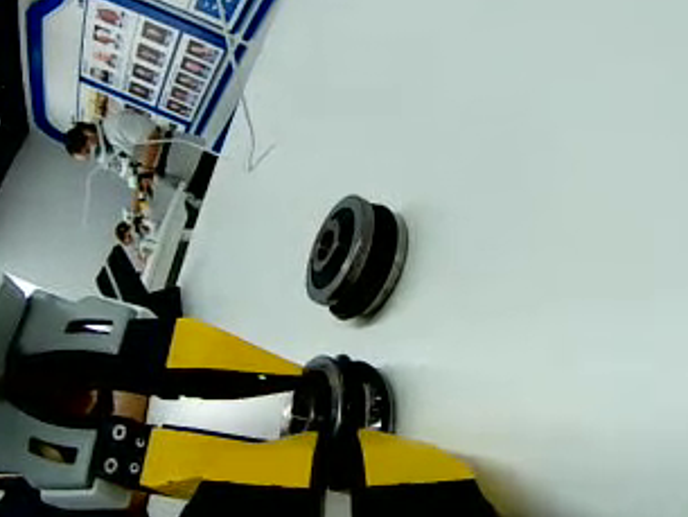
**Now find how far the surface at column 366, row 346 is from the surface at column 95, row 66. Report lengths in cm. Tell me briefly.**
About 370.7 cm, straight-line.

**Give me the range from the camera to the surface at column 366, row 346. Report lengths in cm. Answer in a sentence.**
That's 16.5 cm.

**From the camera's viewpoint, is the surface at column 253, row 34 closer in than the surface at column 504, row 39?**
No.

